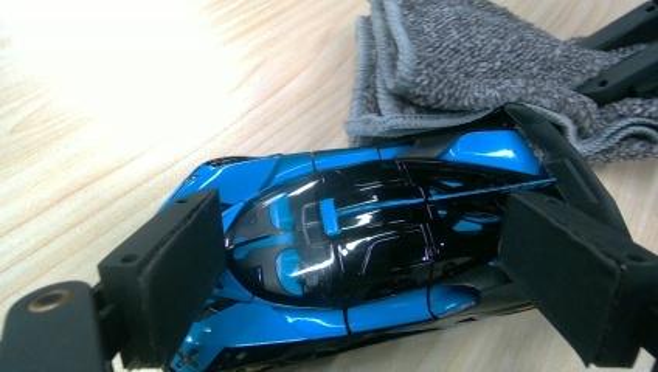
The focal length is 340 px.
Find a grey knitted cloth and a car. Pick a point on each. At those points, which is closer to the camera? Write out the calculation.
Grey knitted cloth: pixel (455, 58), depth: about 12.9 cm
Car: pixel (359, 227), depth: about 9.4 cm
Compare the depths: 9.4 < 12.9
Closer to the camera: car
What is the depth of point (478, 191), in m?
0.107
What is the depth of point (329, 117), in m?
0.162
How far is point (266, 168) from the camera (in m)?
0.114
